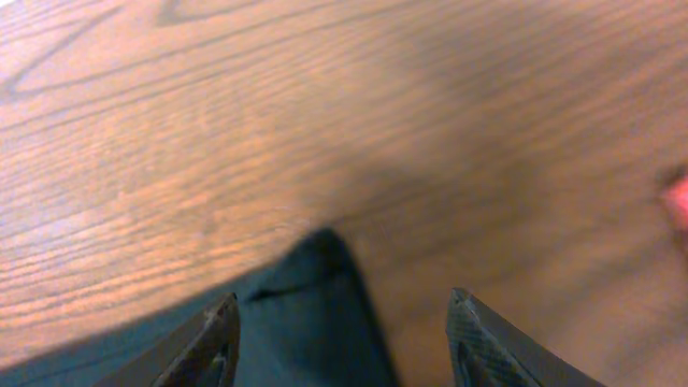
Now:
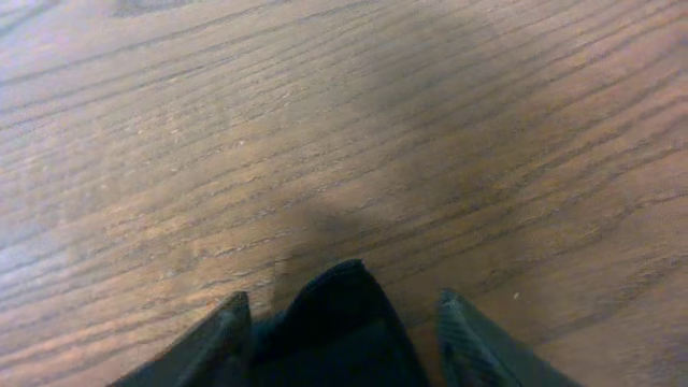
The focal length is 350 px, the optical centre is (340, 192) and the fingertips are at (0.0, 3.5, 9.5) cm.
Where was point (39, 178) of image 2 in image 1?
[103, 160]
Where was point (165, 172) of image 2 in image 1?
[196, 157]
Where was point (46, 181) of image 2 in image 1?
[109, 162]
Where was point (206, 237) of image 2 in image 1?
[227, 208]
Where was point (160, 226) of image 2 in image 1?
[193, 198]
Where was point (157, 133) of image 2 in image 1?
[190, 127]
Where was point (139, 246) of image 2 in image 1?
[177, 213]
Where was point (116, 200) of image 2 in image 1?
[160, 178]
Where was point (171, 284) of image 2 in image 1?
[200, 242]
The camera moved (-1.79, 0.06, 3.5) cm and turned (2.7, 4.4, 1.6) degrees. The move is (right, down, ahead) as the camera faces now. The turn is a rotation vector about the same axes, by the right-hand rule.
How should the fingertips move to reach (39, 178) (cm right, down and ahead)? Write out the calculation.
In image 1: (103, 160)
Lens distortion: small
Corrected for the turn = (103, 160) rotated by (-2.7, -4.4, -1.6) degrees = (62, 183)
Disparity in x = 62 - 39 = 23 px
Pixels from centre = 62 - 340 = -278 px
Depth = (focal length · move right - pixels from centre · move ahead) / disparity = (350 · (-1.79) - (-278) · 3.5) / 23 = (-626.5 - (-973)) / 23 = 346.5 / 23 = 15.1 cm
Right of the camera ≈ -13.2 cm
Down from the camera ≈ -0.6 cm
From the fingertips = (right, down, depth) - fingertips = (-13.2, -0.6, 15.1) - (0.0, 3.5, 9.5) = (-13.2, -4.1, 5.6) cm
Would closing now pinch that exact spot? no
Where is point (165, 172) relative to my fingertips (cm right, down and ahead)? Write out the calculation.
In image 1: (196, 157)
Lens distortion: small
Corrected for the turn = (196, 157) rotated by (-2.7, -4.4, -1.6) degrees = (163, 177)
Disparity in y = 177 - 172 = 5 px, too small to triangulate
Depth by eye ≈ 14.2 cm
Right of the camera = (x - centre x) · depth / focal length = (165 - 340) · 14.2 / 350 = -7.1 cm
Down from the camera = (y - centre y) · depth / focal length = (172 - 192) · 14.2 / 350 = -0.8 cm
From the fingertips = (right, down, depth) - fingertips = (-7.1, -0.8, 14.2) - (0.0, 3.5, 9.5) = (-7.1, -4.3, 4.7) cm
Would closing now pinch that exact spot? no
